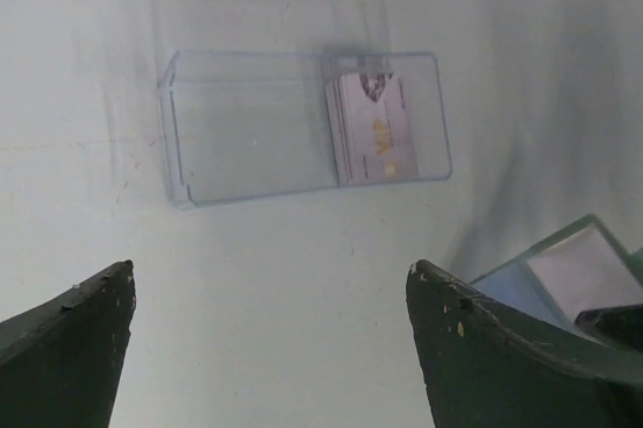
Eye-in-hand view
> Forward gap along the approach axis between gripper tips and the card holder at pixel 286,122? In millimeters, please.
223
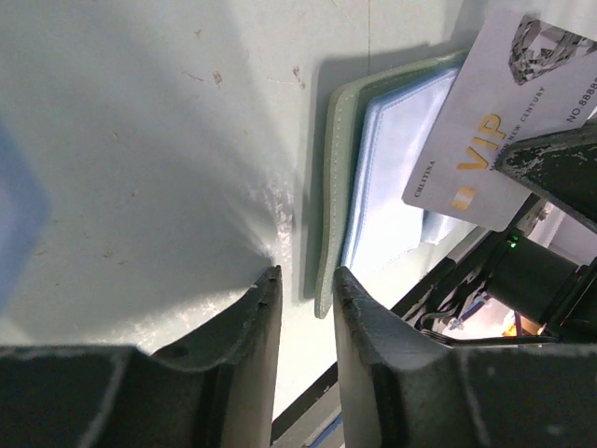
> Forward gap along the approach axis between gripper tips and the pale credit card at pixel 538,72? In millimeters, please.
63
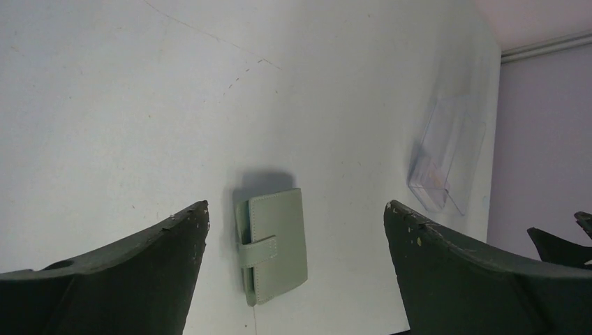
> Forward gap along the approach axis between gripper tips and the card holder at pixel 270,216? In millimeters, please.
69
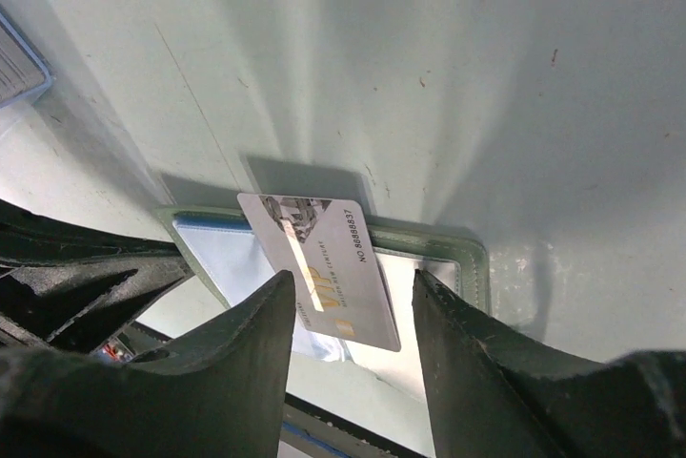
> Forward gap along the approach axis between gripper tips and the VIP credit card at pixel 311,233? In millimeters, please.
17
